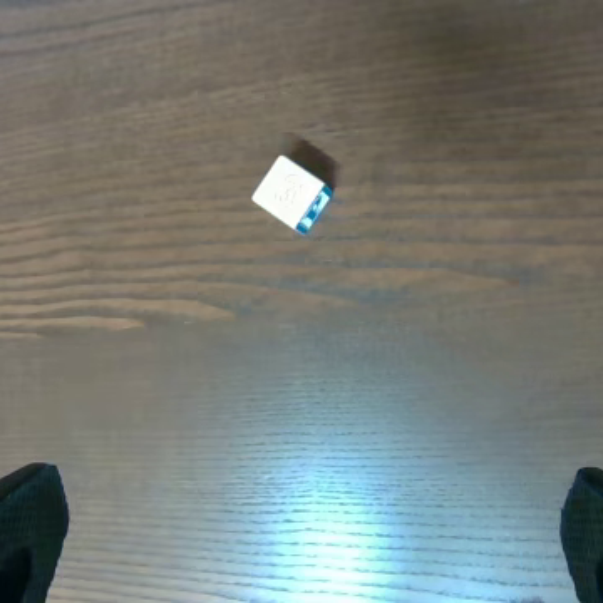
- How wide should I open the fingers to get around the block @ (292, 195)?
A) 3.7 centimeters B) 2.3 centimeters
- A)
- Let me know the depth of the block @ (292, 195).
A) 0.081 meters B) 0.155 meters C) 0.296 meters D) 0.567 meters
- C)
